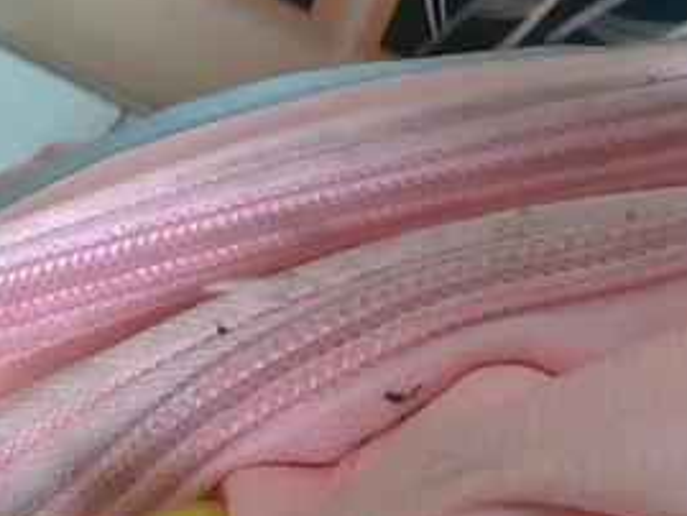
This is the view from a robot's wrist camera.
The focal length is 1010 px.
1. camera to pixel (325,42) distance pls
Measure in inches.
22.4 in
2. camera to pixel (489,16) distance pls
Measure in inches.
20.4 in
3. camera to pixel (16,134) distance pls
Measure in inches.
23.4 in
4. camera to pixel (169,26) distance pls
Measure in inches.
23.6 in
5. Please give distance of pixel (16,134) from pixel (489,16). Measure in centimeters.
28.7 cm
